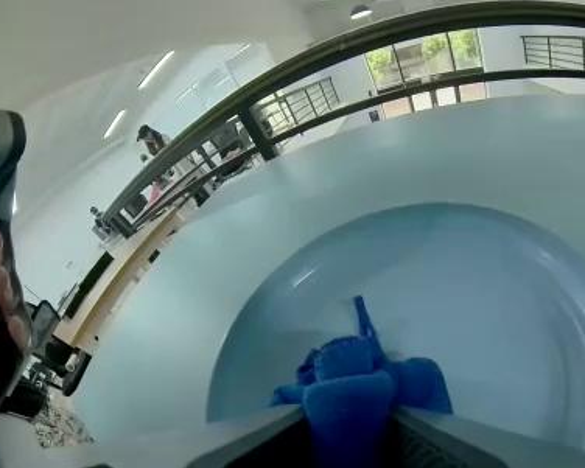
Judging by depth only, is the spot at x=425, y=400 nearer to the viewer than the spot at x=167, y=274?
Yes.
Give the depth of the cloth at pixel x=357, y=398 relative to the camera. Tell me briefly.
About 7.1 centimeters.
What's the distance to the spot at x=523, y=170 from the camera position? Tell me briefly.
Estimated at 19.6 centimeters.
